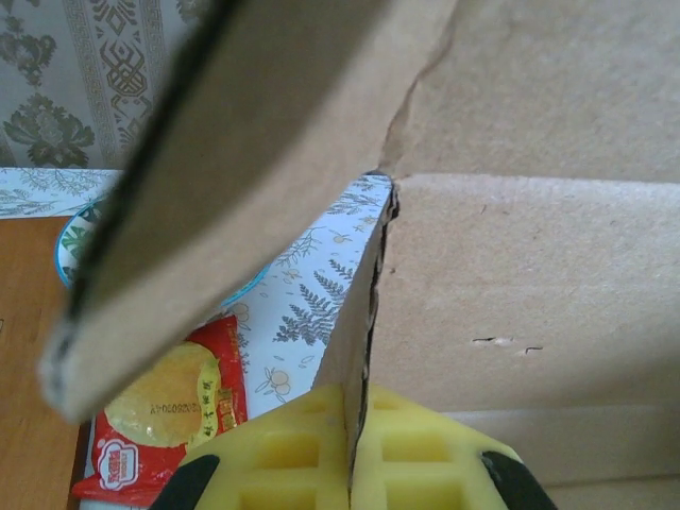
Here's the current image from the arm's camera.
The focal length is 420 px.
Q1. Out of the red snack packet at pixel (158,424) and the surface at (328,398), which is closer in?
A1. The surface at (328,398)

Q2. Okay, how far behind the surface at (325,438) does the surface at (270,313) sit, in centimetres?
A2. 21.8cm

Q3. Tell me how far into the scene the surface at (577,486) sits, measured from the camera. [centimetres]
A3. 22.7cm

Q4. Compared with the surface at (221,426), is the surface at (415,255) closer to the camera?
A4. Yes

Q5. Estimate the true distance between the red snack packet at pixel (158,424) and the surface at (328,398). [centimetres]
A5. 15.6cm

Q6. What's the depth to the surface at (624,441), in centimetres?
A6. 21.1cm

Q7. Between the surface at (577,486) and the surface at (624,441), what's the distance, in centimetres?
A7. 3.9cm

